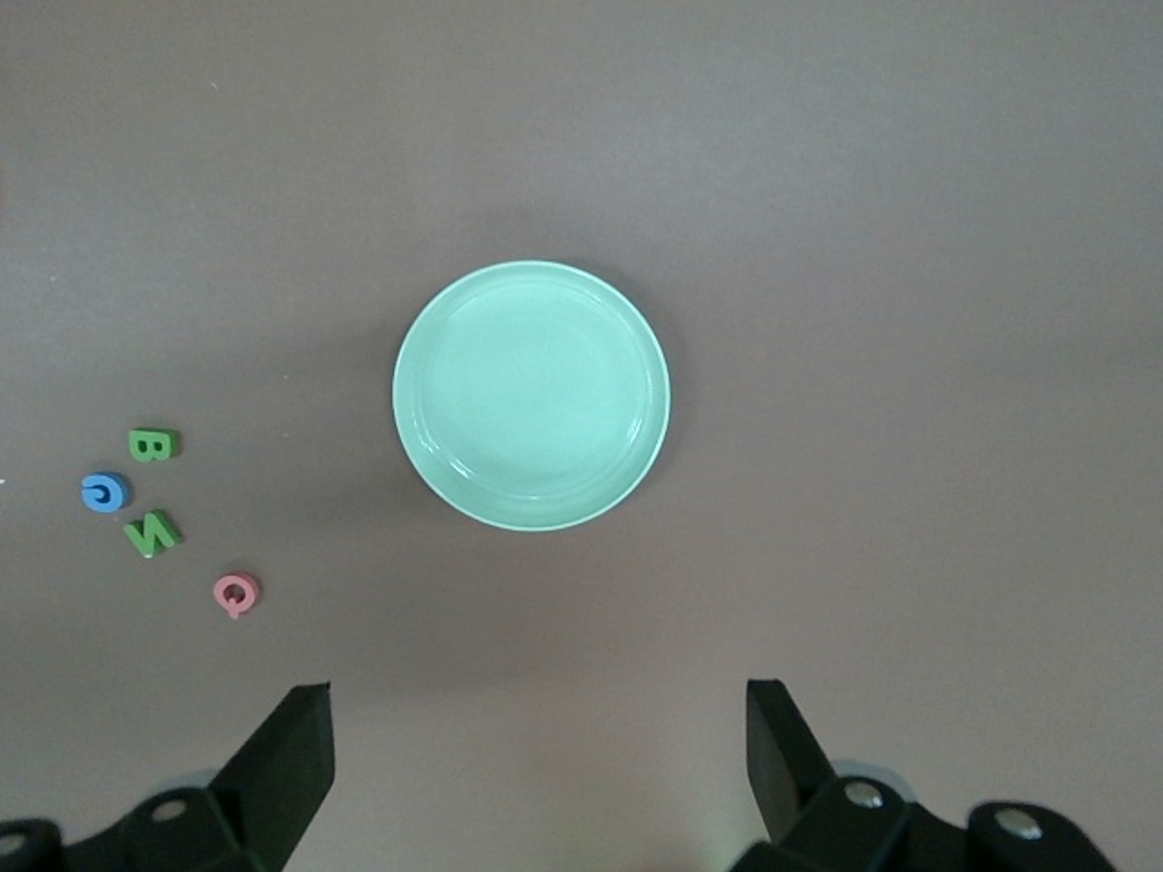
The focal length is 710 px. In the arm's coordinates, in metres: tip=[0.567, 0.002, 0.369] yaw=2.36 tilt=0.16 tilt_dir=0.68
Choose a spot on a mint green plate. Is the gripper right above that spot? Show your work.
Mint green plate: at (531, 391)
Where the gripper would land: (573, 384)
Gap right in the image ≈ -0.032 m
Gap up in the image ≈ -0.005 m
Image right, in the arm's axes = (cos(yaw), sin(yaw)) = (cos(2.36), sin(2.36)) = (-0.710, 0.704)
Image up, in the arm's axes = (-sin(yaw), cos(yaw)) = (-0.704, -0.710)
Move = gap right · image right + gap up · image up = -0.032 · (-0.710, 0.704) + (-0.005) · (-0.704, -0.710) = (0.026, -0.019) m
Target = tip + move = (0.567, 0.002) + (0.026, -0.019) = (0.593, -0.017) m
Distance to move = √(0.026² + (-0.019)²) = 0.032 m
Lined up (within 0.02 m)? 0.032 ≥ 0.02, so no
